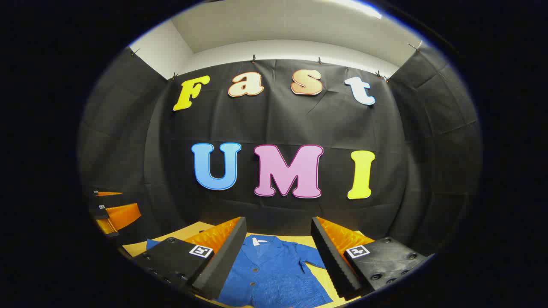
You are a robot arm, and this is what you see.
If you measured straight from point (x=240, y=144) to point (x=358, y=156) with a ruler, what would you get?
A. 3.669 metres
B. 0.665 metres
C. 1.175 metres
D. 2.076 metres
B
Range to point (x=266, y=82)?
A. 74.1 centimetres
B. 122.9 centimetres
A
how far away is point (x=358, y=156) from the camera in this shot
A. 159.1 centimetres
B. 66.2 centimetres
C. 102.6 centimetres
B
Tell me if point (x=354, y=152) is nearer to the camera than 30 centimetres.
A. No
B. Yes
A
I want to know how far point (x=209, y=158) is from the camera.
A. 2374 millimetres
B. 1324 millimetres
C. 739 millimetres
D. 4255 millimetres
C
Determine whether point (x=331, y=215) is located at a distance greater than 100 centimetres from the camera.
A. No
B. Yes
A
